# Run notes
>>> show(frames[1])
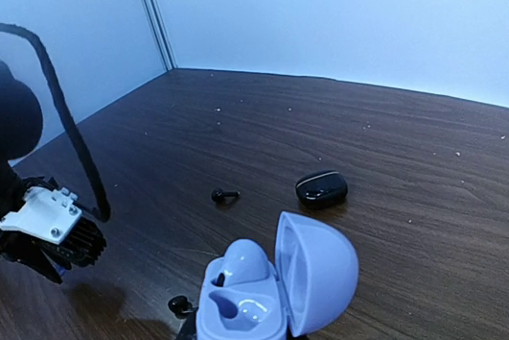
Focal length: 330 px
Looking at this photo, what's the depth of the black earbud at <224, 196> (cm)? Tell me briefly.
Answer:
37.9 centimeters, roughly.
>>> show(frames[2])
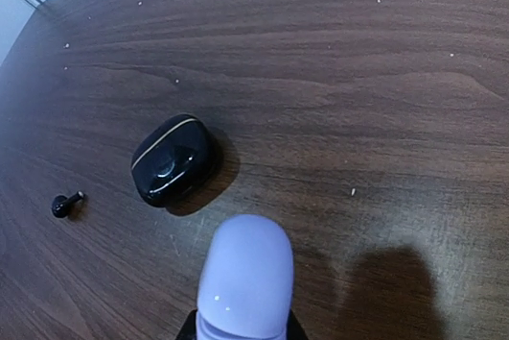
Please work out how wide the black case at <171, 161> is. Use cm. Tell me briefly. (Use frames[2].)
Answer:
My estimate is 5.2 centimeters.
